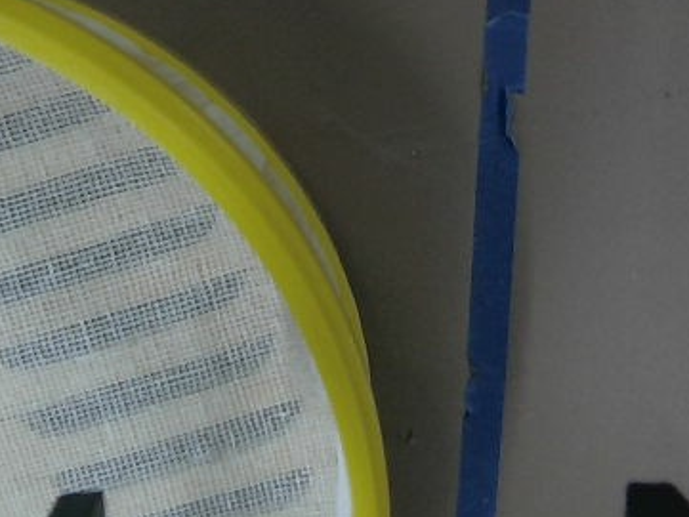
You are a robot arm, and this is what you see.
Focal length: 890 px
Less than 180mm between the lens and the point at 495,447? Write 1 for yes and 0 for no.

0

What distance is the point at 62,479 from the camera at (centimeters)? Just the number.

19.6

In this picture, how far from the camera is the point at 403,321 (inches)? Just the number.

8.6

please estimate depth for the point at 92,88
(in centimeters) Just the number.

14.7

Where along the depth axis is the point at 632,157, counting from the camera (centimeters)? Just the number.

21.1

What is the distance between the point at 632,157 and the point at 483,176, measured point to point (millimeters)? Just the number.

35

